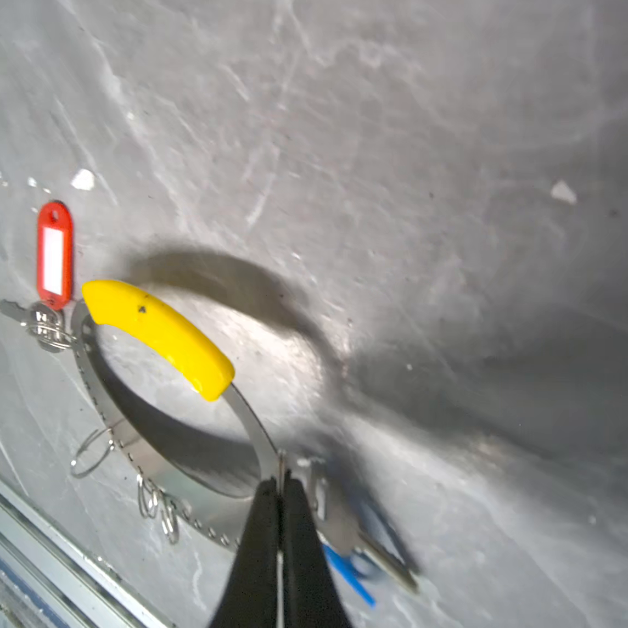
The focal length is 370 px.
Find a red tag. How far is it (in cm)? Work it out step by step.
Position in the image: (53, 219)
Edge pixels: (54, 309), (55, 201)
Apparent span = √((55 − 54)² + (309 − 201)²) = 108 px
Actual span ≈ 5.0 cm
Distance from the camera = focal length × actual span / apparent span = 370 × 5.0 / 108 = 17.1 cm
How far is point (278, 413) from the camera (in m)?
0.142
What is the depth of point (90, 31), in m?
0.149
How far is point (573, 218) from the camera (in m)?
0.095
